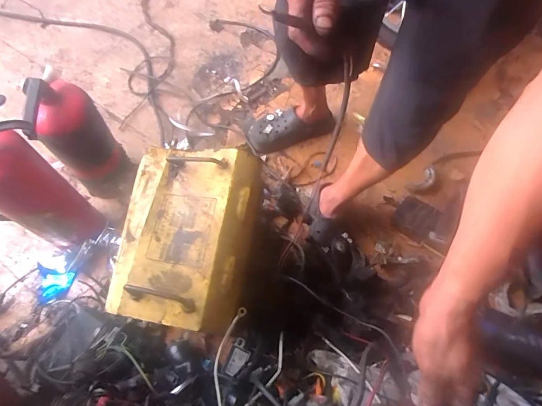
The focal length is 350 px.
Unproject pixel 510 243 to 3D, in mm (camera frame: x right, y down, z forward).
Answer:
(198, 34, 298)

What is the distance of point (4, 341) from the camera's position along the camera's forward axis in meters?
0.78

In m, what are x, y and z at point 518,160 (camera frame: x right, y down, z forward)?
(0.191, -0.033, 0.279)

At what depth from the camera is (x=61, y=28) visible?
1.13m

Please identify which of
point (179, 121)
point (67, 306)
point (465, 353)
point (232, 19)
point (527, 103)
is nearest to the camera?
point (527, 103)

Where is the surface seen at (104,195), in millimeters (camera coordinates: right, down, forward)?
(-454, -21, 926)

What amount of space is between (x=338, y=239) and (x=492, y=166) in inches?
24.26

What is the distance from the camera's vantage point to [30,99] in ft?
1.99

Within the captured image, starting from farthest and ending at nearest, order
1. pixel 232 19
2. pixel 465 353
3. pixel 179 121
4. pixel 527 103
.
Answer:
pixel 232 19 → pixel 179 121 → pixel 465 353 → pixel 527 103

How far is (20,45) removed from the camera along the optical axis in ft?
3.47

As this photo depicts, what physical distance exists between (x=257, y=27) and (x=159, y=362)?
108.2 cm

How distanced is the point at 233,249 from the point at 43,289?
1.924 feet

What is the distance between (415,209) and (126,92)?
0.91 m

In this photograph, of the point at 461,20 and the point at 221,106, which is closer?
the point at 461,20

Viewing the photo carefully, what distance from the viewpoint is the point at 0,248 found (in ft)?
2.74

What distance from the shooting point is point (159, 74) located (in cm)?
108.5

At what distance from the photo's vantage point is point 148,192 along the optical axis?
0.56 metres

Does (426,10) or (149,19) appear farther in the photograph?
(149,19)

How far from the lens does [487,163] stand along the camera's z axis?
302mm

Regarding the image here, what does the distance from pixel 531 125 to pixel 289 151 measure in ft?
2.45

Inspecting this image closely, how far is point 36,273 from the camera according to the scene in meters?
0.83

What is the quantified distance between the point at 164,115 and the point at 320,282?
0.66 m

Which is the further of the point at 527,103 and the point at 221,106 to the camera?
the point at 221,106
